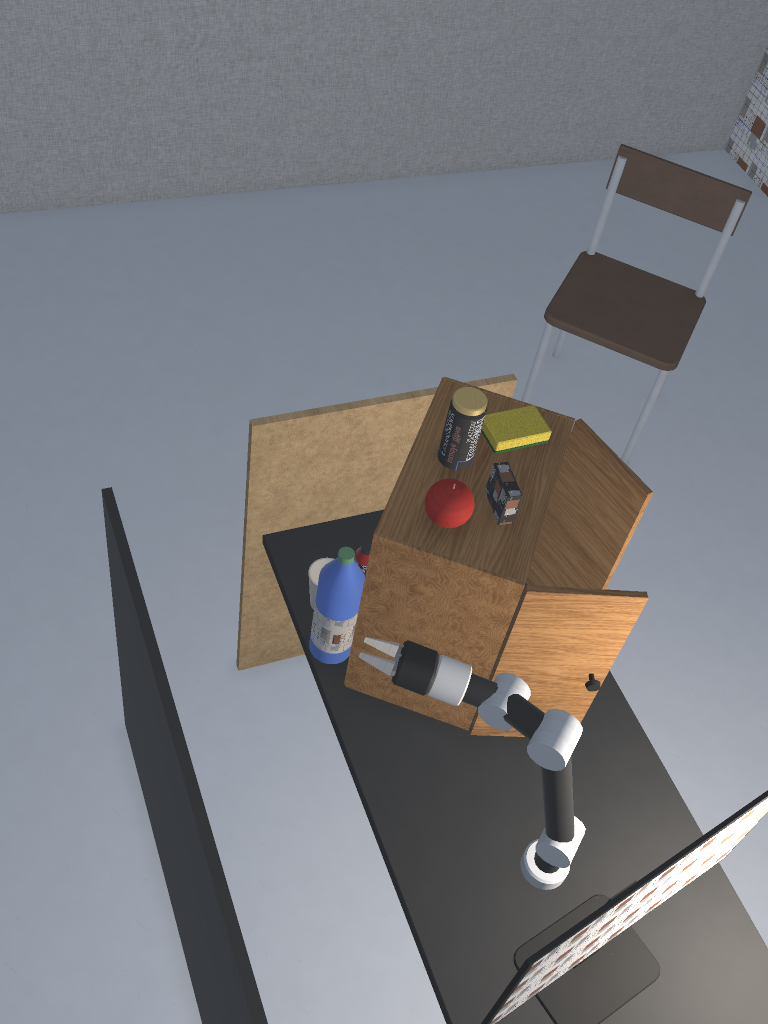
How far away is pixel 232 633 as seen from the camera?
3.04m

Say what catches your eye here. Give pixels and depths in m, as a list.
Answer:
- monitor (623,955): 1.895 m
- jar (462,428): 1.838 m

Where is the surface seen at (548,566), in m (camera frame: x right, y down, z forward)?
(0.346, 0.115, 2.302)

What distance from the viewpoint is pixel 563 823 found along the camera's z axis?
1818mm

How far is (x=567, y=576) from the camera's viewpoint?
7.399 feet

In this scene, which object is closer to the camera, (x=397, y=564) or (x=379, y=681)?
(x=397, y=564)

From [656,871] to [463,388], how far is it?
814 mm

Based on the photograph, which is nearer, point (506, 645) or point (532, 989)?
point (532, 989)

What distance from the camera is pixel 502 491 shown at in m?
1.82

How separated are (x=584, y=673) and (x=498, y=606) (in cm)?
25.4

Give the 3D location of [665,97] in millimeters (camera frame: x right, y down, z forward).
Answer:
(1217, -1792, 4725)

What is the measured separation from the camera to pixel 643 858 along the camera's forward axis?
2025 mm

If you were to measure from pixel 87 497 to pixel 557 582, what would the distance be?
160.4cm

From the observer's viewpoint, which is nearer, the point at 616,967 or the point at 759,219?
the point at 616,967

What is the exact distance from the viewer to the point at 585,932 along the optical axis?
1.50 m

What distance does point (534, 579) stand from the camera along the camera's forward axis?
93.15 inches

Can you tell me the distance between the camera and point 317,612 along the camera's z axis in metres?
2.10

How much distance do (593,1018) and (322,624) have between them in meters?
0.83
